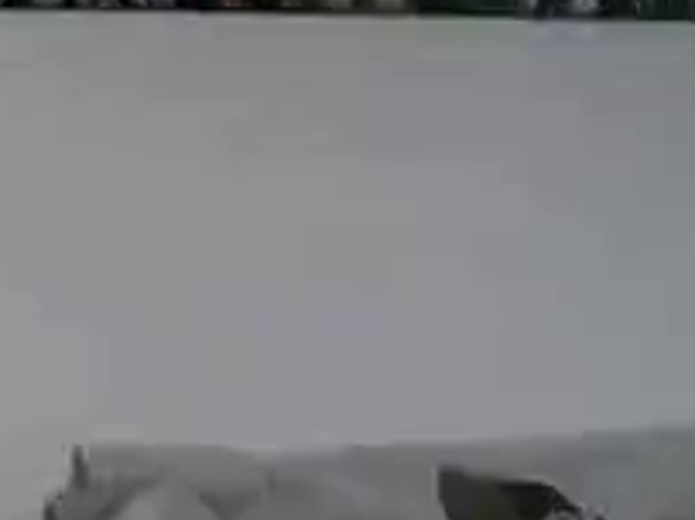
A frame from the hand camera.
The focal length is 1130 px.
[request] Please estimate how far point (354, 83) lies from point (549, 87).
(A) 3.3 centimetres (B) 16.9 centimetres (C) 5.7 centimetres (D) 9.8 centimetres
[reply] (D)
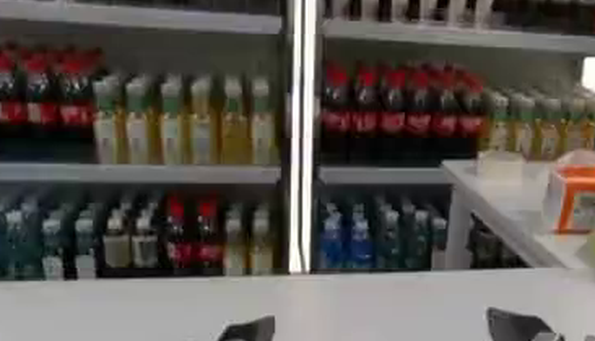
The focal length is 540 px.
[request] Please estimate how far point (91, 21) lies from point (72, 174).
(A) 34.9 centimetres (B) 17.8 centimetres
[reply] (A)
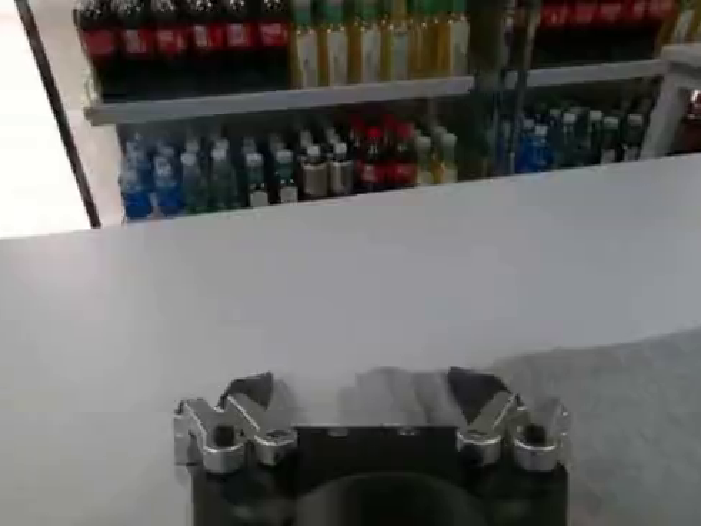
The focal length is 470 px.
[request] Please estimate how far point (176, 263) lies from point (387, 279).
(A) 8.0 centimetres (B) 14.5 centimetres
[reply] (B)
